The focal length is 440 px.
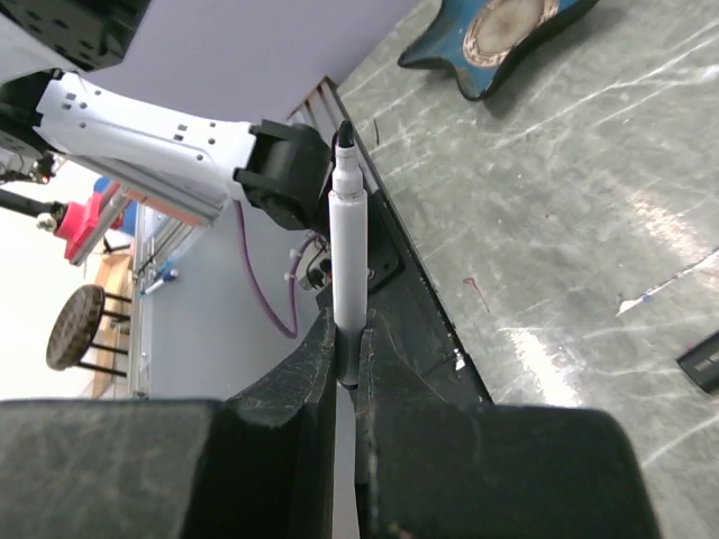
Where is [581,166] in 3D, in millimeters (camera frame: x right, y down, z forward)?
(173, -81, 355)

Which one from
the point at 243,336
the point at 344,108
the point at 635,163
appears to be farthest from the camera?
the point at 344,108

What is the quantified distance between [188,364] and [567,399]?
540 mm

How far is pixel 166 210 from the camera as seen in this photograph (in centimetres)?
75.4

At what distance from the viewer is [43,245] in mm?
2327

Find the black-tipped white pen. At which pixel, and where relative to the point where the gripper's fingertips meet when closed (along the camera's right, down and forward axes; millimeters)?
(346, 241), offset (0, -25, -39)

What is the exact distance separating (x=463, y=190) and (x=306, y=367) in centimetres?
36.2

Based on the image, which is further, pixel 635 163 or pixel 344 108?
pixel 344 108

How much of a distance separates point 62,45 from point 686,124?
1.307ft

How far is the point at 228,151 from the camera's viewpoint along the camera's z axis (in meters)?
0.401

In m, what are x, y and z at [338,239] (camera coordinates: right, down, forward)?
(-0.007, -0.007, 0.110)

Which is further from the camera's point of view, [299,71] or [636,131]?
[299,71]

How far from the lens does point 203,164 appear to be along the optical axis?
40.3 cm

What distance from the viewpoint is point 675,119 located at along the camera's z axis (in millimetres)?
319

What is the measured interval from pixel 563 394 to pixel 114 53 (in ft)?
1.127

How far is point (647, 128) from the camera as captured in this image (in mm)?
330

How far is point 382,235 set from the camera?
1.541 ft

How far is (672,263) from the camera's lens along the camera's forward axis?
0.288 metres
